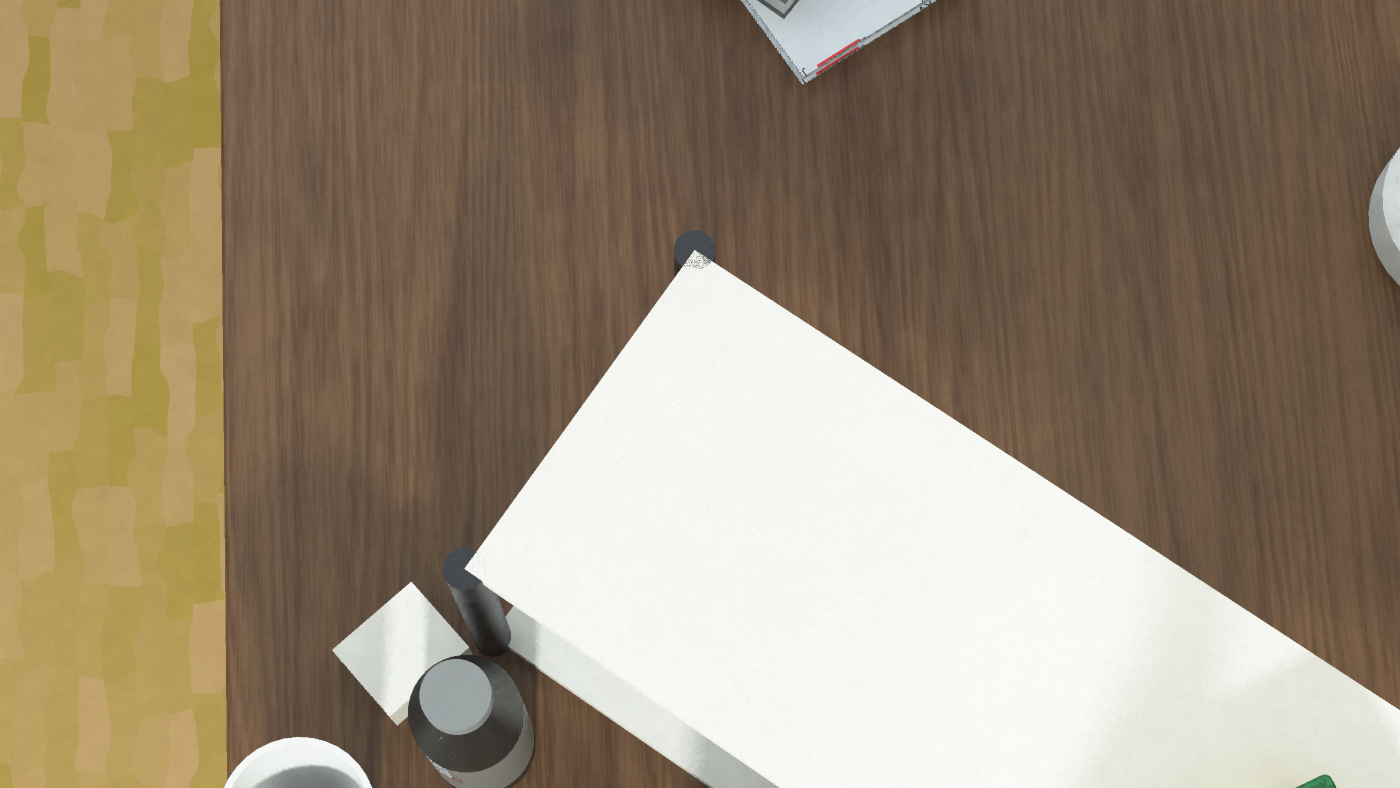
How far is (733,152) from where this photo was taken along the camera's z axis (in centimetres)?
130.3

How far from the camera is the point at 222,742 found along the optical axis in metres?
1.871

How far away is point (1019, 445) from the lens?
1.264 metres

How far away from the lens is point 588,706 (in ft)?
4.032

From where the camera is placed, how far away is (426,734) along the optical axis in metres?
1.102

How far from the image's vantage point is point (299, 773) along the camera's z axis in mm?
1176

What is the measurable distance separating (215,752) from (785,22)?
0.819m

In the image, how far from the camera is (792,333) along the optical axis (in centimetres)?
110.1

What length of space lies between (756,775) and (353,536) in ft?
0.745

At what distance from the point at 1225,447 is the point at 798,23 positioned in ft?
0.991

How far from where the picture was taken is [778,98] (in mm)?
1311

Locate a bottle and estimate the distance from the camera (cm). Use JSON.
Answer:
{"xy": [472, 723], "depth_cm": 107.0}

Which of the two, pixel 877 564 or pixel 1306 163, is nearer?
pixel 877 564

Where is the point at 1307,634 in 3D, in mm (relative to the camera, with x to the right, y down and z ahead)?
(292, 116, 1240)

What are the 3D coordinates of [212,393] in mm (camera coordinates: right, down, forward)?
(-367, 0, 1940)

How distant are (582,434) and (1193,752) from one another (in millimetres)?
285

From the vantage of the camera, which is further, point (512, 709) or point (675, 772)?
point (675, 772)
